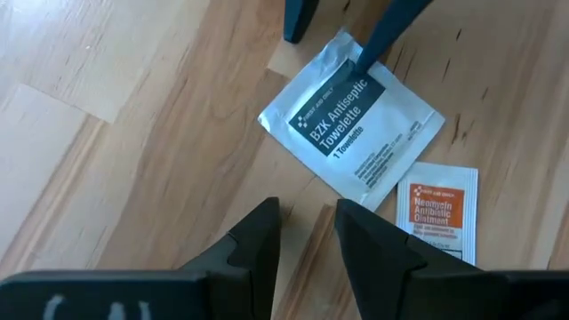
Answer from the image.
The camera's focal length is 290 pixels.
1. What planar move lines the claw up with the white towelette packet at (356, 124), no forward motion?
Right by 1.7 cm, up by 3.1 cm
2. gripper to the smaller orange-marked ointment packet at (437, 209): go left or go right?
Right
